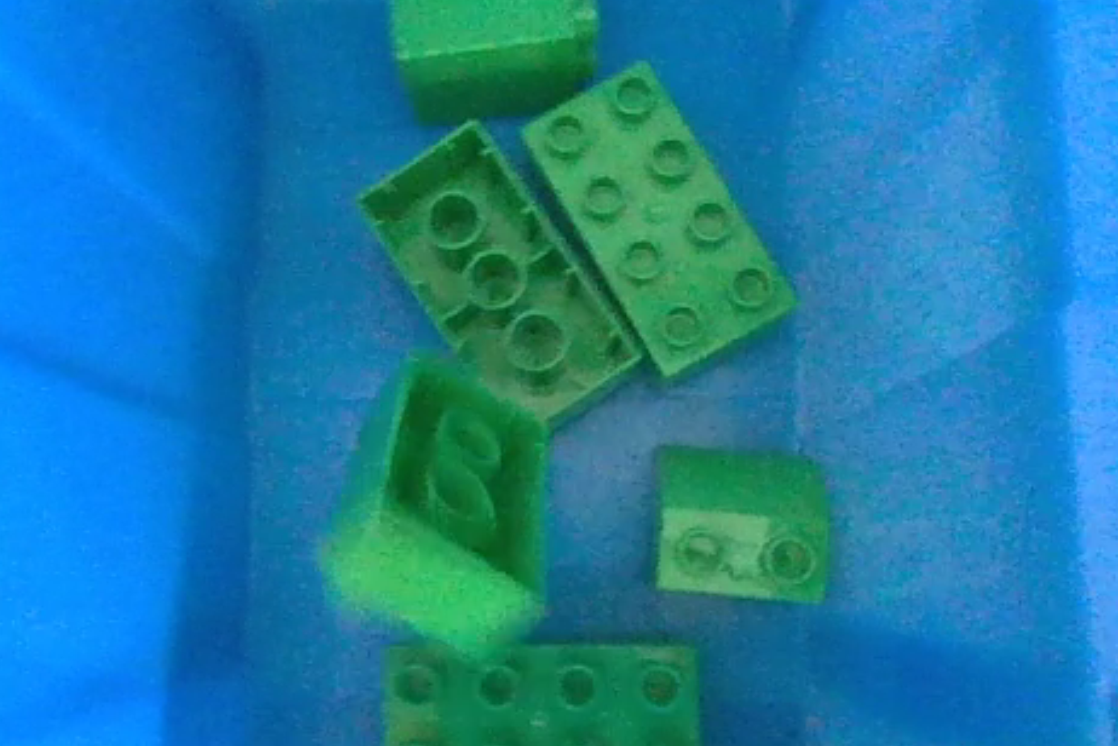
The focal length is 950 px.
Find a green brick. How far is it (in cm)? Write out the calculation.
Position in the image: (695, 284)
Opposite edges: (585, 94), (732, 341)
Size in the image = √((732 − 585)² + (341 − 94)²) = 287 px
Actual size ≈ 6.2 cm
Distance = focal length × actual size ÷ size in the image = 950 × 6.2 ÷ 287 = 20.5 cm
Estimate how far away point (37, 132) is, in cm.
14.2
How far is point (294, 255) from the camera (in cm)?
22.7
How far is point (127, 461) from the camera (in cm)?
16.7
